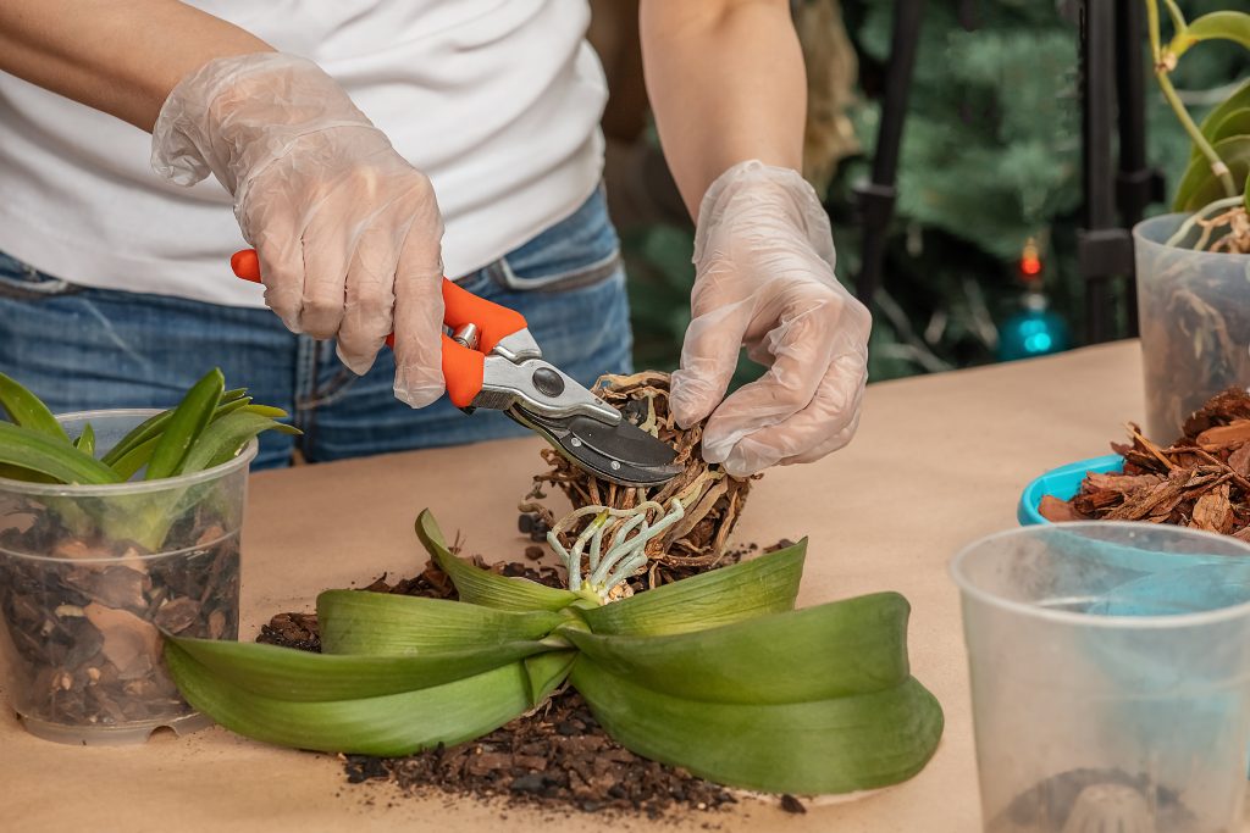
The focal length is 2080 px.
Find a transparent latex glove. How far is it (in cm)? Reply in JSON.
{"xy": [317, 207], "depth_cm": 78.2}
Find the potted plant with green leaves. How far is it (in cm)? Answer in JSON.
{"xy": [603, 642], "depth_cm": 71.0}
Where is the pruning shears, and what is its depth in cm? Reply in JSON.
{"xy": [530, 387], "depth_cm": 78.3}
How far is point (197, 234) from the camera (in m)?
0.951
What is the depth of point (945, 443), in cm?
98.6
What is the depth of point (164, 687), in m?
0.724
